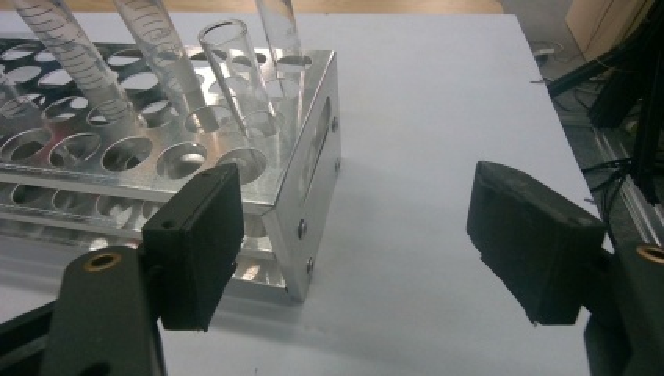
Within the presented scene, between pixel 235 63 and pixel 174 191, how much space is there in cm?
4.7

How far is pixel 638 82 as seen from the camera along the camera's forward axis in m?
1.10

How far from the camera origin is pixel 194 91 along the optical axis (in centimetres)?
15.2

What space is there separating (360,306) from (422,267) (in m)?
0.04

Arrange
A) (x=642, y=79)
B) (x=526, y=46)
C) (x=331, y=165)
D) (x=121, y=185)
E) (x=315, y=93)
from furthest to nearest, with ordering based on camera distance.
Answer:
(x=642, y=79)
(x=526, y=46)
(x=331, y=165)
(x=315, y=93)
(x=121, y=185)

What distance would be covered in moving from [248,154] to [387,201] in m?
0.10

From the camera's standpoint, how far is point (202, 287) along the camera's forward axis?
0.07 m

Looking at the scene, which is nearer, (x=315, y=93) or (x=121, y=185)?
(x=121, y=185)

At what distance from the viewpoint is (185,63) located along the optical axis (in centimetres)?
14.6

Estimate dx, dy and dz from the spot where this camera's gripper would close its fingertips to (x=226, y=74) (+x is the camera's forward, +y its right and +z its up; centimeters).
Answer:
(0.2, -4.4, 4.5)

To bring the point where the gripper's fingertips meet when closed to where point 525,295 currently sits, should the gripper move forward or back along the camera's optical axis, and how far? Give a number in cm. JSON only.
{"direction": "back", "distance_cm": 3.3}

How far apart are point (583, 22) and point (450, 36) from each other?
5.821ft

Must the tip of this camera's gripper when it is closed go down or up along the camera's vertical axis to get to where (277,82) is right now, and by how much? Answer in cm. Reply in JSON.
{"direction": "up", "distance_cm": 5.4}

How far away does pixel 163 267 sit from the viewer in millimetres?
68

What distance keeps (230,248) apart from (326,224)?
0.10 m

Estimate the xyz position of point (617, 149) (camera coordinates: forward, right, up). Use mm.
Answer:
(1158, 981, 131)

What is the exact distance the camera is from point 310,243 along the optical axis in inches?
6.38

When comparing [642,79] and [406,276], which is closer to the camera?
[406,276]

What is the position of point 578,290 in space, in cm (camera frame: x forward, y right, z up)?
(7.1, 5.2, -2.2)

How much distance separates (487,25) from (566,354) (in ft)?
1.00

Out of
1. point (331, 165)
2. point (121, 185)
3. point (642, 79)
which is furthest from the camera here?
point (642, 79)

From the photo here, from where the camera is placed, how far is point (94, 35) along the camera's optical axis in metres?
0.39

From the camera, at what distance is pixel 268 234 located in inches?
4.72

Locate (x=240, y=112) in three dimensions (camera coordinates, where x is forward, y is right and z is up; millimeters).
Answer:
(126, -34, 28)

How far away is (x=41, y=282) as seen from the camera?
17.8 centimetres

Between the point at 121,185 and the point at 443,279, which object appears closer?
the point at 121,185

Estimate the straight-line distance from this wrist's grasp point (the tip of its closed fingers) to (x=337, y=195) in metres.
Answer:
0.09
